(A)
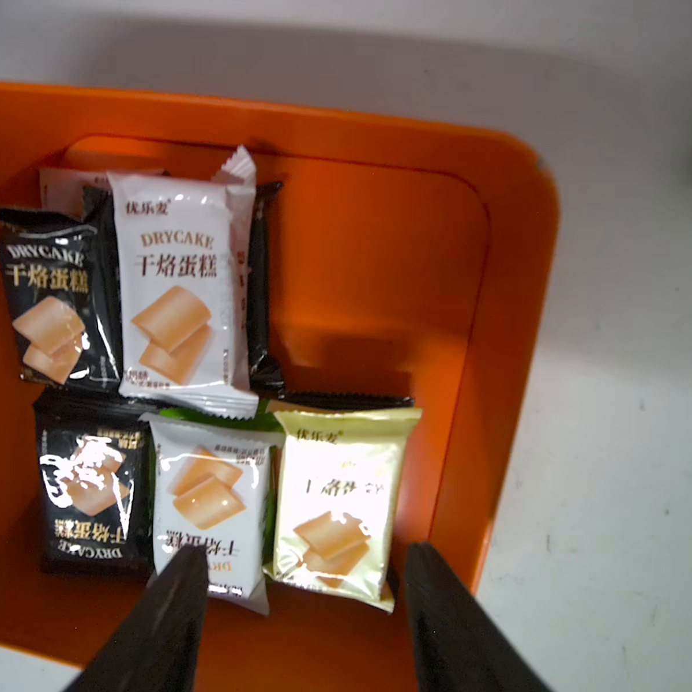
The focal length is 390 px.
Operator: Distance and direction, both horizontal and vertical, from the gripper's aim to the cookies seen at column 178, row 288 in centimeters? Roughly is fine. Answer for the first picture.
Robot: 4 centimetres to the left, 4 centimetres up
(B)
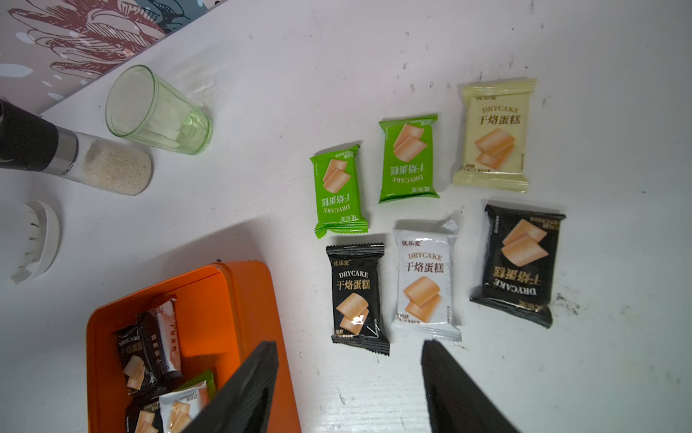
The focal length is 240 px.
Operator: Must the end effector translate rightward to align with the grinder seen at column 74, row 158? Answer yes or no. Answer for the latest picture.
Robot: no
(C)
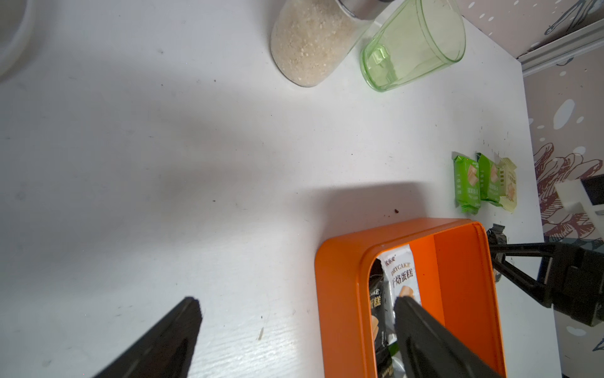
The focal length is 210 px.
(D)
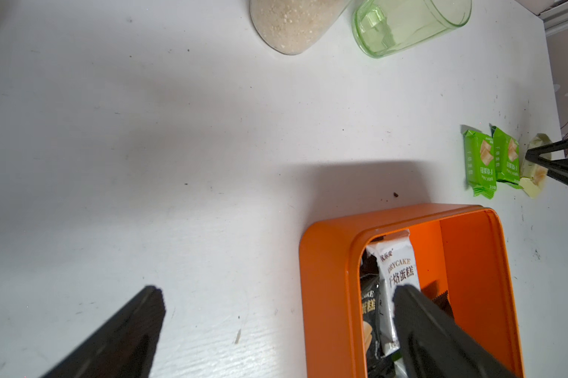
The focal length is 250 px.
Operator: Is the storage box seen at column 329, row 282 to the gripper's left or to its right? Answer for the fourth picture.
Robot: right
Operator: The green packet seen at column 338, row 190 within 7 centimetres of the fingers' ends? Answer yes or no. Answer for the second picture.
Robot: no
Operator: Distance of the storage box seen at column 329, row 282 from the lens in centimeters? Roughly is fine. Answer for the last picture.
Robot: about 16 centimetres
